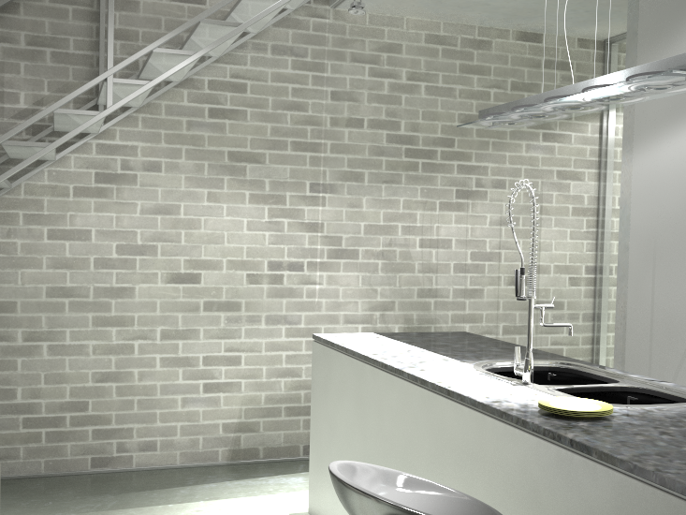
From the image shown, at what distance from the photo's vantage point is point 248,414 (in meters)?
5.40

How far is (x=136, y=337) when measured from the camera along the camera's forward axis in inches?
203

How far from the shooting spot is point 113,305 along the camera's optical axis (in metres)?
5.10

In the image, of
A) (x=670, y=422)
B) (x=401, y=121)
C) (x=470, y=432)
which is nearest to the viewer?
(x=670, y=422)

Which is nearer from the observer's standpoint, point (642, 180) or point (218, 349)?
point (642, 180)

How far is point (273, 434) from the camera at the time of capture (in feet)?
17.9

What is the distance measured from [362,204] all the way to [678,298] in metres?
2.10

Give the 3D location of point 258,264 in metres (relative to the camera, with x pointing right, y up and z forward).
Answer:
(-0.55, -0.05, 5.39)

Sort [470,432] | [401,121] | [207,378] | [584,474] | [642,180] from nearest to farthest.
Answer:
[584,474]
[470,432]
[642,180]
[207,378]
[401,121]

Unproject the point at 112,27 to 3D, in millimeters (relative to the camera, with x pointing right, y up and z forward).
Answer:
(-1152, 1149, 4163)

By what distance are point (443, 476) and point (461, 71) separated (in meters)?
3.62

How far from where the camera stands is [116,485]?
15.9 feet

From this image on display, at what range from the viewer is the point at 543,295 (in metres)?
6.09

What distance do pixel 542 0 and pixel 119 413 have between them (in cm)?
368

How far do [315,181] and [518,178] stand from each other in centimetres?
152

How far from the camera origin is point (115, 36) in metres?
5.05

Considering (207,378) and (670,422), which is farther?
(207,378)

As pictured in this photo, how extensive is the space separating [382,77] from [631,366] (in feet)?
8.07

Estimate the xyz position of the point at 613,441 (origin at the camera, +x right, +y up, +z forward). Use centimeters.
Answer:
(70, -48, 215)

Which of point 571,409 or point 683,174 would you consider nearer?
point 571,409

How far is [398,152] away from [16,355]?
2.77m

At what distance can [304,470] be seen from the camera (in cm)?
527

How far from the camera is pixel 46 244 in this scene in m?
4.96
